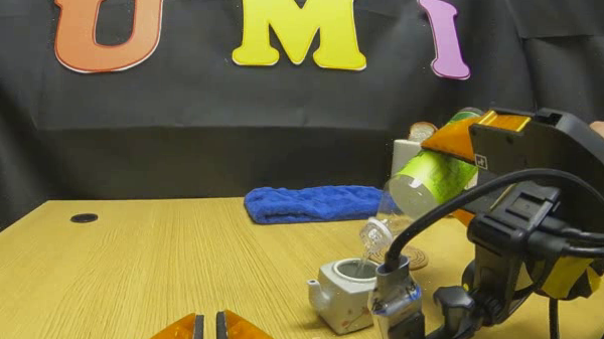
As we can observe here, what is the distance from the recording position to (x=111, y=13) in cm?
57.4

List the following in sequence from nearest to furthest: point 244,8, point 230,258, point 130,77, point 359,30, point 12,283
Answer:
point 12,283 < point 230,258 < point 130,77 < point 244,8 < point 359,30

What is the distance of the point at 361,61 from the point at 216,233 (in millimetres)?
566

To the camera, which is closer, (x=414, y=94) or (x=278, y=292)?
(x=278, y=292)

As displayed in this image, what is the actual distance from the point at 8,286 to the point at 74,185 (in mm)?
434

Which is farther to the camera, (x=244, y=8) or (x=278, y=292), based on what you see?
(x=244, y=8)

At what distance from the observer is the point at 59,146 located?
555 millimetres

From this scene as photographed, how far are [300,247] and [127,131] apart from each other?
45.1cm

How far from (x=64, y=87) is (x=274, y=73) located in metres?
0.474

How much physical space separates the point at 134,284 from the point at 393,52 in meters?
0.792

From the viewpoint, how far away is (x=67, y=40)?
54.2 cm

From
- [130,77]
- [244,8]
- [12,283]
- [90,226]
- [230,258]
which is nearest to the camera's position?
[12,283]

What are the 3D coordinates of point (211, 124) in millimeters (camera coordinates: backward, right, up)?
(-653, -186, 110)

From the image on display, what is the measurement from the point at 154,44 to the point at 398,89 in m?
0.588

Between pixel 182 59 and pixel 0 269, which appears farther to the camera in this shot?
pixel 182 59

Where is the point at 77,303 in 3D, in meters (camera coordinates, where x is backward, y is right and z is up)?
(-0.224, -0.203, -0.147)

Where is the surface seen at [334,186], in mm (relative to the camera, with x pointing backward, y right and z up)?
(-696, 72, -41)

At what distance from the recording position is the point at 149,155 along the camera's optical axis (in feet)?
2.040

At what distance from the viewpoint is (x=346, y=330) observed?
24.7 cm

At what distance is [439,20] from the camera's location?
0.765 meters

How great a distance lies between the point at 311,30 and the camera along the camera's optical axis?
0.705 metres

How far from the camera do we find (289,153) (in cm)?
71.1

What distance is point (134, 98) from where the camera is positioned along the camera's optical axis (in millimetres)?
601
